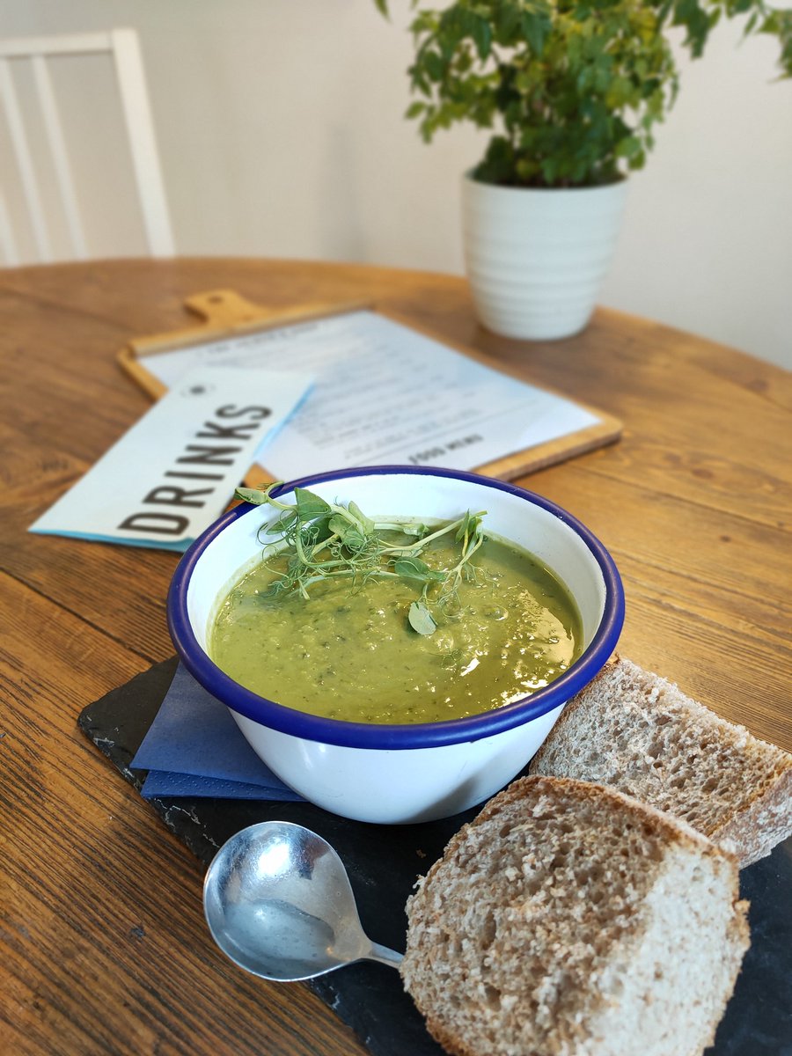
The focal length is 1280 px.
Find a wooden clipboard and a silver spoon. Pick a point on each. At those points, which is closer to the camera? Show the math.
Wooden clipboard: at (258, 319), depth ≈ 85.4 cm
Silver spoon: at (284, 904), depth ≈ 40.8 cm
Comparison: 40.8 < 85.4
Closer: silver spoon
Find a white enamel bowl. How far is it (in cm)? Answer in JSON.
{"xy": [421, 748], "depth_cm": 38.8}
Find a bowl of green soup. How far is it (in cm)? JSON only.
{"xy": [396, 634], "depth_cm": 45.2}
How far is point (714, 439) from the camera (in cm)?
68.8
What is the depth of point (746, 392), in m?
0.746
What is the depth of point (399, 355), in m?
0.802
